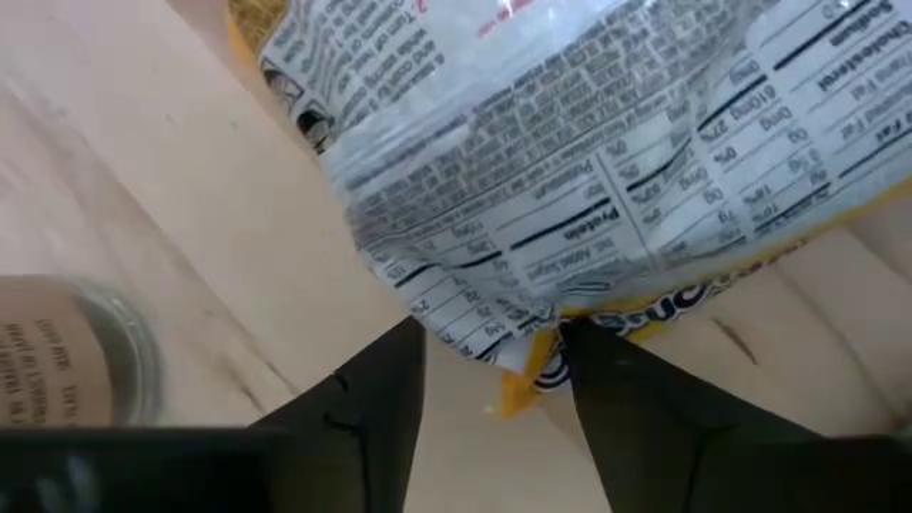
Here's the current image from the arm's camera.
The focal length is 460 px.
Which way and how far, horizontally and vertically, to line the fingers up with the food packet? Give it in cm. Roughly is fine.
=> Right: 1 centimetre, then up: 5 centimetres
